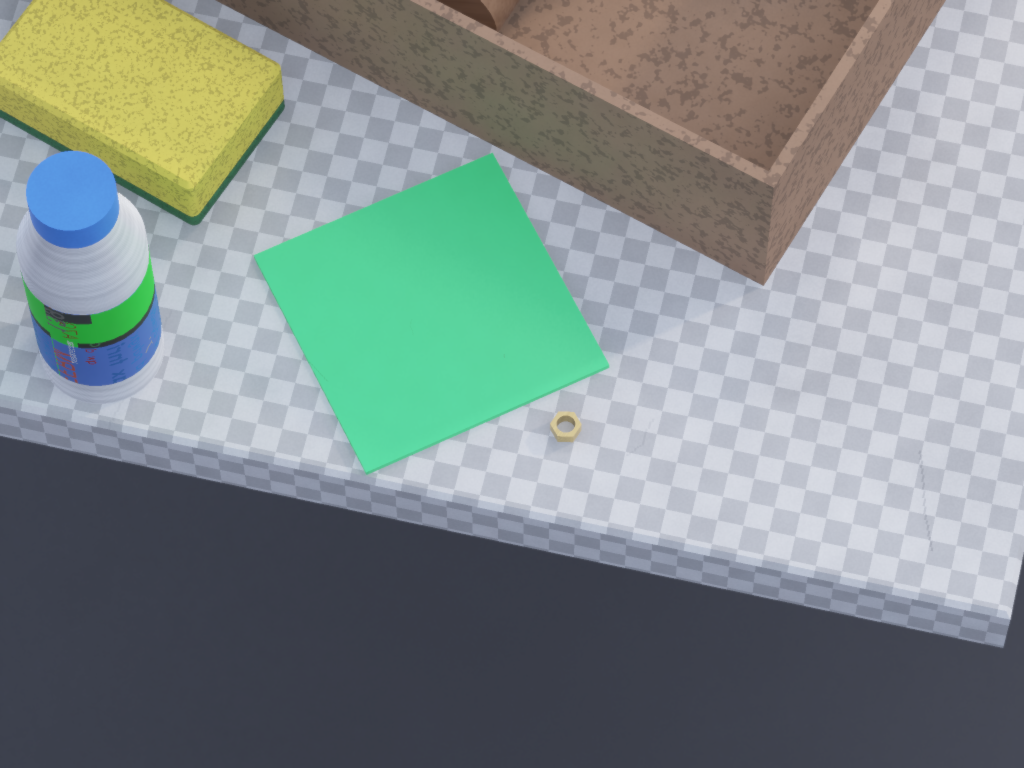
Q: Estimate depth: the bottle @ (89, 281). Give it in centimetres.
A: About 149 cm.
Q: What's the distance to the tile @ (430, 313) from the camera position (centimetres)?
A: About 158 cm.
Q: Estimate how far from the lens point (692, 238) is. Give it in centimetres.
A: About 159 cm.
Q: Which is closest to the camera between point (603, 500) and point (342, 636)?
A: Point (603, 500).
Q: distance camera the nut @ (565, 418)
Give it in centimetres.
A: About 157 cm.
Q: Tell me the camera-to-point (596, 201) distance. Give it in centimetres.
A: About 161 cm.
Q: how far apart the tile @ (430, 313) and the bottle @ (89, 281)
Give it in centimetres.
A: About 15 cm.
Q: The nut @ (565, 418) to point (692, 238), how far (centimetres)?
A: About 8 cm.
